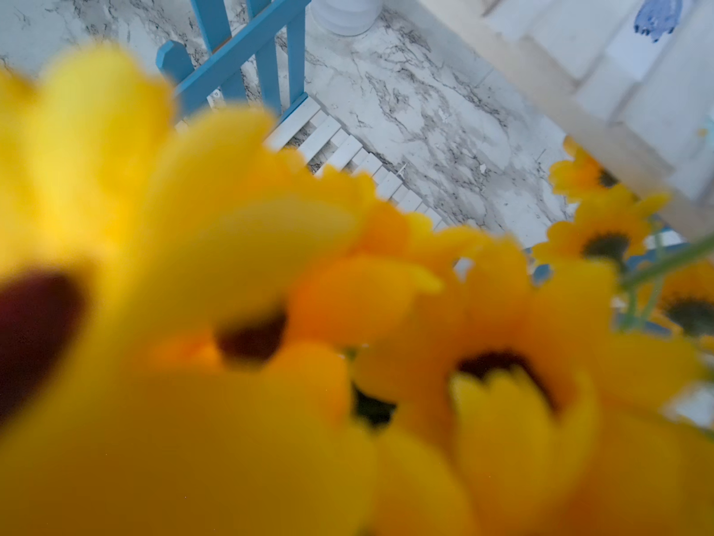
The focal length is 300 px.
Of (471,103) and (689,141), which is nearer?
(689,141)

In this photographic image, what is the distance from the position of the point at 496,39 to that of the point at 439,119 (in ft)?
1.131

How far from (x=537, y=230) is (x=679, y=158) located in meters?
0.350

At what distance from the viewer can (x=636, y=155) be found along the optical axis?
8.6cm

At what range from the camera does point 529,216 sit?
0.404 meters

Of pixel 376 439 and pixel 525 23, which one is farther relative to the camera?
pixel 525 23

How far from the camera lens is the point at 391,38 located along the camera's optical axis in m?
0.408

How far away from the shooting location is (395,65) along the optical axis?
401 millimetres

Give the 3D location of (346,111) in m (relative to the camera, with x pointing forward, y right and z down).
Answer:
(0.375, -0.014, -0.183)

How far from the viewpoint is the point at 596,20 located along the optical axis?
85 millimetres

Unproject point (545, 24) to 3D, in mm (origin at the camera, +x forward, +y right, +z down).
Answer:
(83, 50, -60)

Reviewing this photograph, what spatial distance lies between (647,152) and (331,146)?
0.306 m

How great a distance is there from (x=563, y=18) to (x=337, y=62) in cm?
36.1

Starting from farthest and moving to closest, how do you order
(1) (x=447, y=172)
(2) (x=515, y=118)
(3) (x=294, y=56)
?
1. (2) (x=515, y=118)
2. (1) (x=447, y=172)
3. (3) (x=294, y=56)

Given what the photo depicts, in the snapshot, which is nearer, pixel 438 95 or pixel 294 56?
pixel 294 56

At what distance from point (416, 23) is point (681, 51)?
1.386 ft

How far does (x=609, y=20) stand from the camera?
0.086 m

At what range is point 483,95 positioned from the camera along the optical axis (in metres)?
0.421

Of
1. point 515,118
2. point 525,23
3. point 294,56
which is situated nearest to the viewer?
point 525,23

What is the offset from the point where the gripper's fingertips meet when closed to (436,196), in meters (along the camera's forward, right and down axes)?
(0.287, 0.104, -0.133)

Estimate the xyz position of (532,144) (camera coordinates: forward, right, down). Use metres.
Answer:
(0.424, 0.235, -0.155)

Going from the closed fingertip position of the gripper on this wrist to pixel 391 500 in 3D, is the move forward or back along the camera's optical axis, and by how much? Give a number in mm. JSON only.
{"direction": "back", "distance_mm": 43}

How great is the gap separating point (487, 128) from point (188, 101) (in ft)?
1.204

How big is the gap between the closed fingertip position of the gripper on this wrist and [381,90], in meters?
0.398

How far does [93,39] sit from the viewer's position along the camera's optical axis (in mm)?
328

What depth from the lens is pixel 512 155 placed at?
41.5cm

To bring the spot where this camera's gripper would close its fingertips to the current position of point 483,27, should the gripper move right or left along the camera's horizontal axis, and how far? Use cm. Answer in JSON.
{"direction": "right", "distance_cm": 4.1}
